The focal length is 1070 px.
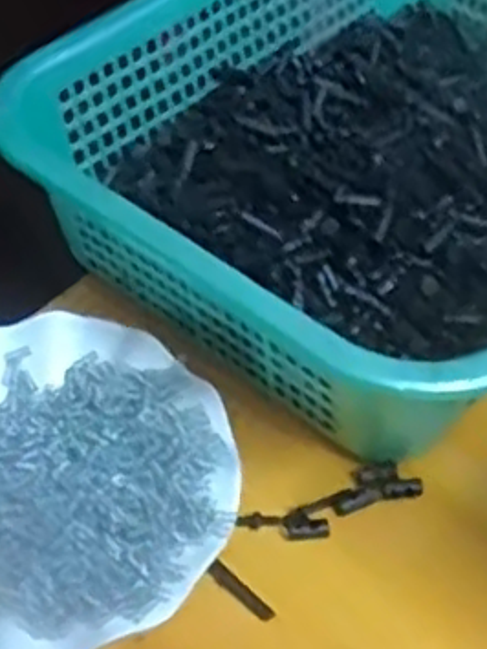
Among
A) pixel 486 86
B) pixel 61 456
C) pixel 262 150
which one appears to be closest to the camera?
pixel 61 456

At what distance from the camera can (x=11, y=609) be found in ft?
1.40

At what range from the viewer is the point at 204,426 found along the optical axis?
0.49m

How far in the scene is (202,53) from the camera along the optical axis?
0.63 m

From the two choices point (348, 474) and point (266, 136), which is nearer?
point (348, 474)

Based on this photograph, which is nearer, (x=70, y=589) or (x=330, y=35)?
(x=70, y=589)

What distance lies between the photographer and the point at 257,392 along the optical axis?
52.1cm

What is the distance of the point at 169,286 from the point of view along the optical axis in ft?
1.69

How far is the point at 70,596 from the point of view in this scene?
427 millimetres

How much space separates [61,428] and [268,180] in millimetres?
171

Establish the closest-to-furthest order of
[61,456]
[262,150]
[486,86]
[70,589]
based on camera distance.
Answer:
[70,589] → [61,456] → [262,150] → [486,86]

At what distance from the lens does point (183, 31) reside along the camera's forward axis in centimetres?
61.7

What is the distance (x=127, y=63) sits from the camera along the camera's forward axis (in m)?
0.59

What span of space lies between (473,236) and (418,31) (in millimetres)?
236

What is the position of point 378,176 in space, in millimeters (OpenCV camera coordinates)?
(68, -75, 555)

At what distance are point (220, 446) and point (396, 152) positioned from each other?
0.20m

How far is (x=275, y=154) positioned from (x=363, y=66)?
0.13 meters

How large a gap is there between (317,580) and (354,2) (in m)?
0.41

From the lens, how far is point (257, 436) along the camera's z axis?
1.673 ft

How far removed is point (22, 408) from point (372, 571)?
182 millimetres

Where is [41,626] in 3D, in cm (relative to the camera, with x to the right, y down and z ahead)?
(-8.2, 12.2, 42.1)

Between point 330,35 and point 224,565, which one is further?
point 330,35

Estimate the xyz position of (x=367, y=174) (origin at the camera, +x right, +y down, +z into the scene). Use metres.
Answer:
(0.063, -0.076, 0.559)
